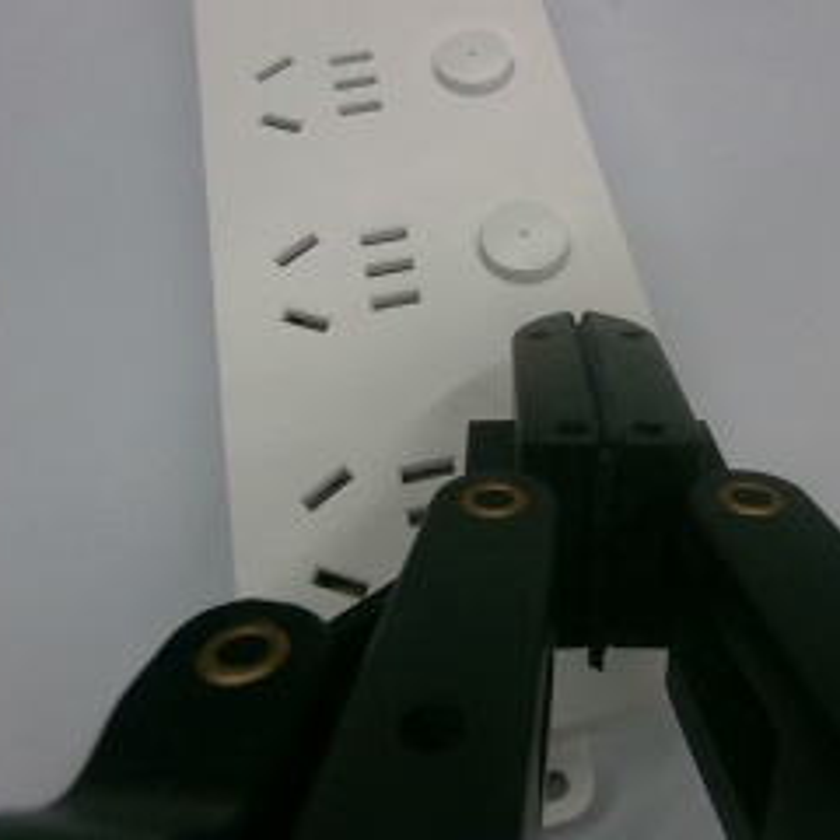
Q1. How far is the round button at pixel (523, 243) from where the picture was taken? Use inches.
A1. About 4.8 in.

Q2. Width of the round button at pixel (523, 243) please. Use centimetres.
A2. Around 1.5 cm, I'd say.

